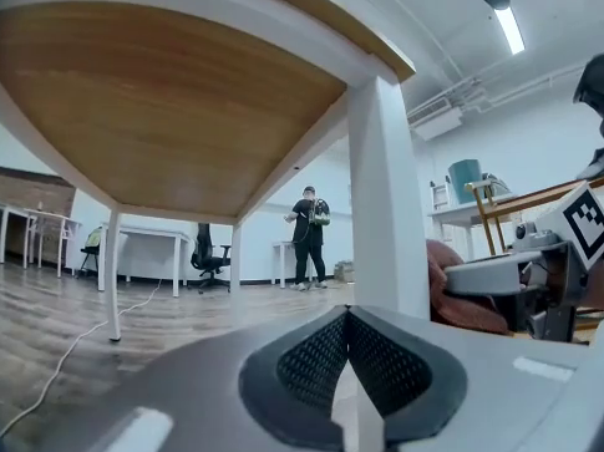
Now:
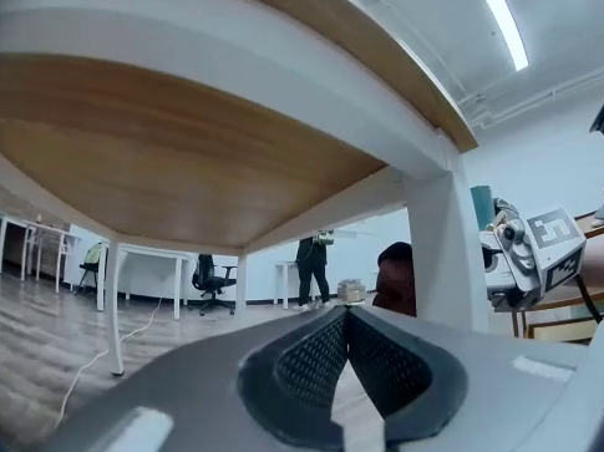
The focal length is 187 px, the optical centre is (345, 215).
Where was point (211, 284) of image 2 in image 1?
[209, 264]
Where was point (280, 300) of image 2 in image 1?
[277, 280]
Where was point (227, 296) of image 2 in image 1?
[225, 276]
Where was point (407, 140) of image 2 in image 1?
[330, 49]
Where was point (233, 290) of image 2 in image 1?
[230, 266]
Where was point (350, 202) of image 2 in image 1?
[318, 133]
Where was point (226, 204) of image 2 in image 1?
[218, 150]
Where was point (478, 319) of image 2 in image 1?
[399, 176]
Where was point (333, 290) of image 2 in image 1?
[329, 271]
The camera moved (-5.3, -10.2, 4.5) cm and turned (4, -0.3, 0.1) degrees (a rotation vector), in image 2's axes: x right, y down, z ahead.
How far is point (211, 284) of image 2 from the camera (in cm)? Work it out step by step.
Match in image 1: (209, 264)
Lens distortion: too large to triangulate
Depth by eye ≈ 204.6 cm
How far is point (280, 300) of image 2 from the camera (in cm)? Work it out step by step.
Match in image 1: (277, 280)
Lens distortion: too large to triangulate
Depth by eye ≈ 305.7 cm
